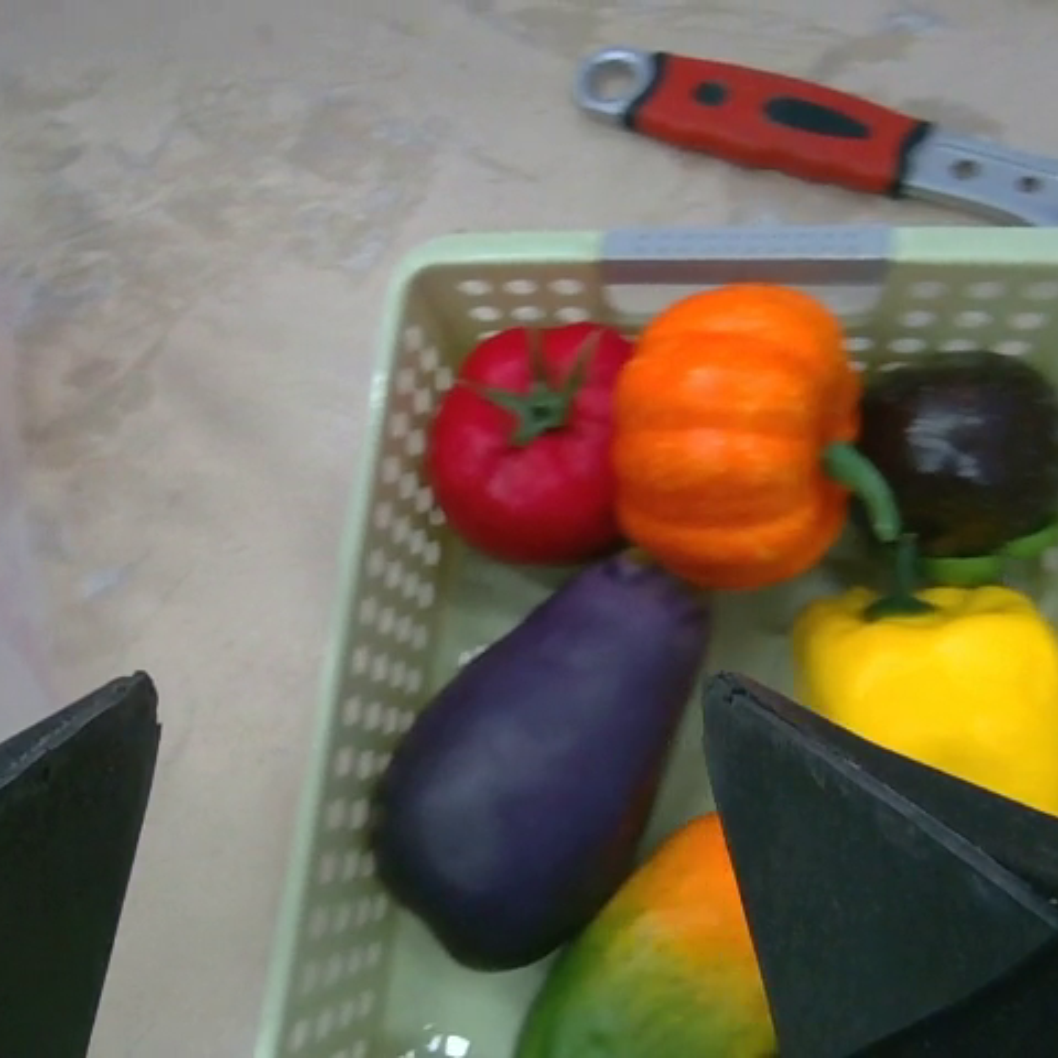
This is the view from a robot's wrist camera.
Operator: Could you tell me the width of the purple eggplant, in cm?
Robot: Probably around 6.9 cm.
Operator: The yellow pepper located at (933,666) and the red tomato located at (523,483): distance, in cm?
Robot: Around 12.0 cm.
Operator: How much length does the purple eggplant have, in cm?
Robot: 12.1 cm, roughly.
Operator: Who's closer to the camera, the yellow pepper or the red tomato?
Robot: The closer one is the yellow pepper.
Operator: Depth of the purple eggplant from the viewer, in cm?
Robot: Depth: 26.1 cm.
